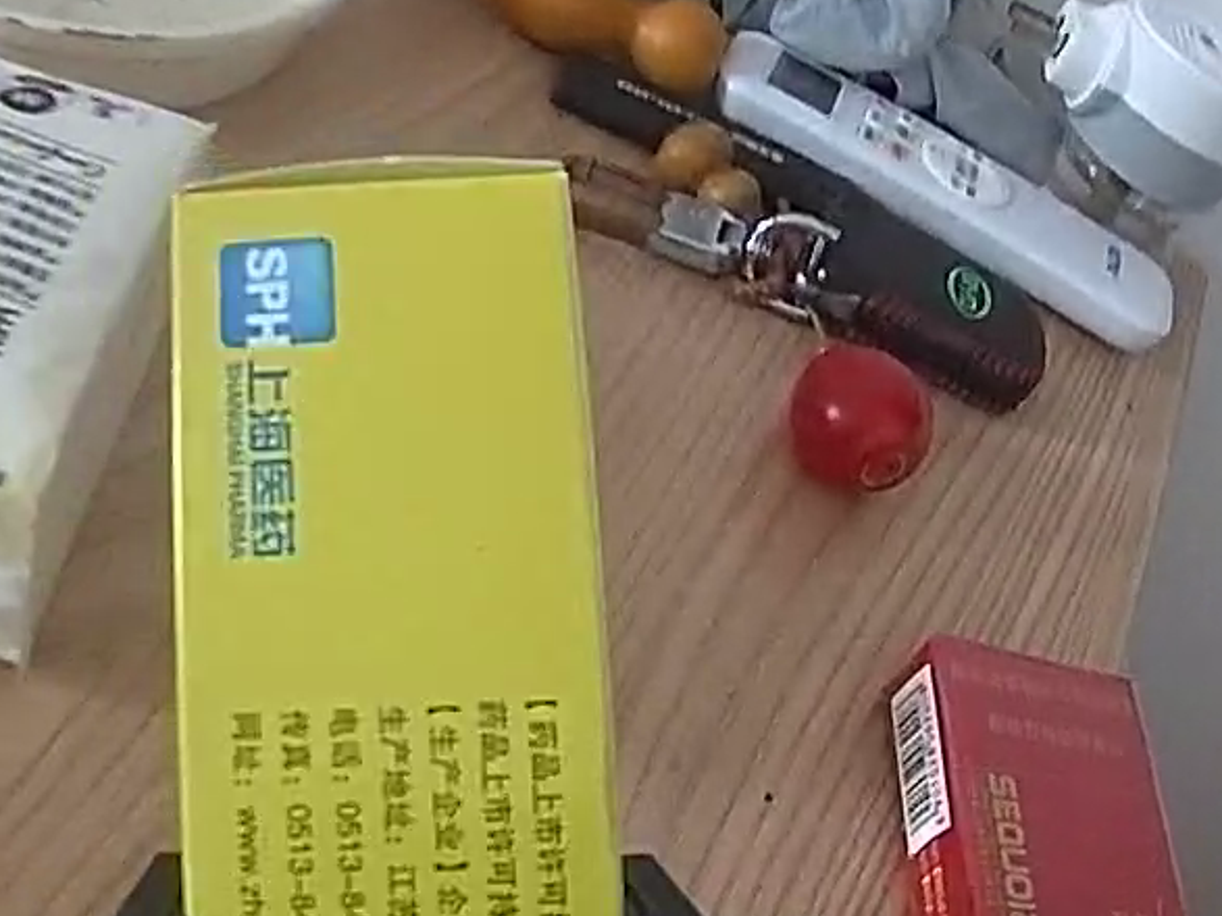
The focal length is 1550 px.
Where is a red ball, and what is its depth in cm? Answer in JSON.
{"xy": [850, 411], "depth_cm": 31.8}
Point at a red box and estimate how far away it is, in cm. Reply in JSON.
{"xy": [1035, 833], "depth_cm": 25.7}
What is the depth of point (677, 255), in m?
0.36
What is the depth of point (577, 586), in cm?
12.5
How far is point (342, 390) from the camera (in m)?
0.13
